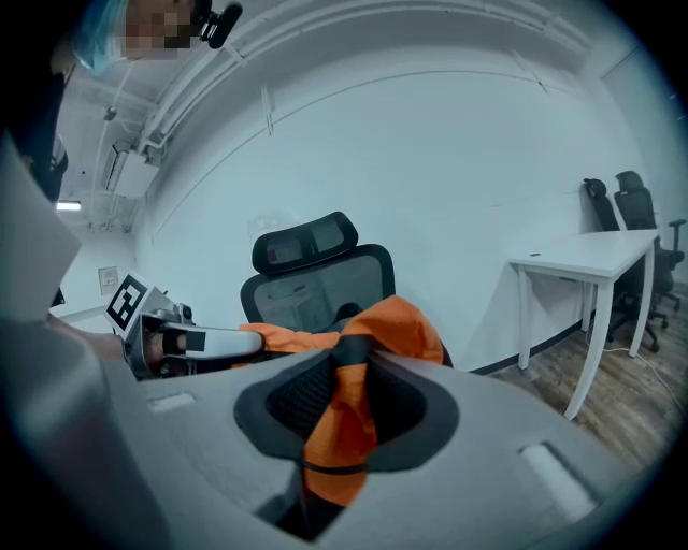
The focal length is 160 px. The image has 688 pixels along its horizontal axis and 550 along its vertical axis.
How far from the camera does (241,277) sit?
1144 millimetres

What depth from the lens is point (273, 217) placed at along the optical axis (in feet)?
2.755

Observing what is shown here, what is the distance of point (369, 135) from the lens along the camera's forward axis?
2.726 feet

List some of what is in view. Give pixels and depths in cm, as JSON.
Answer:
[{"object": "bag", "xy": [377, 322], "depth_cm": 10.3}]

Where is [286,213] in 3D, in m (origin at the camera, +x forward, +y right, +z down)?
(0.884, -0.349, -0.332)

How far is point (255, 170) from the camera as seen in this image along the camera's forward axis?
1.032 metres

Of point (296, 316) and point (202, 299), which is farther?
point (202, 299)

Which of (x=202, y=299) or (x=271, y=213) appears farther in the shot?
(x=202, y=299)

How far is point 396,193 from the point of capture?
841 mm

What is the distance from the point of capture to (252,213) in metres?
1.069

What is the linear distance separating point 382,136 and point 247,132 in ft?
3.792

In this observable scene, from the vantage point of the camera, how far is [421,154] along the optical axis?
0.777 meters

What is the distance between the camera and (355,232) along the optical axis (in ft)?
1.670

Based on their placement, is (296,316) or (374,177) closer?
(296,316)

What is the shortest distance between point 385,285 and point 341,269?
16.1 cm

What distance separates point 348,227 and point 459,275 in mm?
707

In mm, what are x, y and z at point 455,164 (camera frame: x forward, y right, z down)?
(739, 629, -611)

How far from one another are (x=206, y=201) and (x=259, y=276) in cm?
138.5
